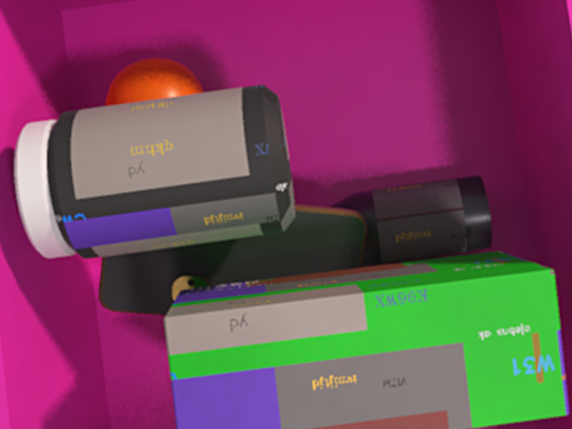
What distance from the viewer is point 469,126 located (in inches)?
23.46

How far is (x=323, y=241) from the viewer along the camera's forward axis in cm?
52.7

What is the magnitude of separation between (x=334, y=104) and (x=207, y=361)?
0.773ft

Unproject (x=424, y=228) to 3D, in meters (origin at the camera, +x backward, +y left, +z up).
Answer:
(-0.552, -0.081, -0.008)

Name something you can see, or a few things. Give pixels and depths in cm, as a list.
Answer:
- bottle (423, 219): 55.1 cm
- box (363, 356): 42.2 cm

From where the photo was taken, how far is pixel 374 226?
0.553 metres

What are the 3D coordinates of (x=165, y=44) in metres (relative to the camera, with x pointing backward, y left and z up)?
(-0.610, 0.077, 0.109)

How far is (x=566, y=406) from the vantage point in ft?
1.398

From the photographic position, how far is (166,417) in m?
0.602

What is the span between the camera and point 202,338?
419mm

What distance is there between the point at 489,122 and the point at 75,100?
10.40 inches

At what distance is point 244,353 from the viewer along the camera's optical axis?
1.377 ft

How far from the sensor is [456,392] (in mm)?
424

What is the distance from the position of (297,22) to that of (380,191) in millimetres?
126
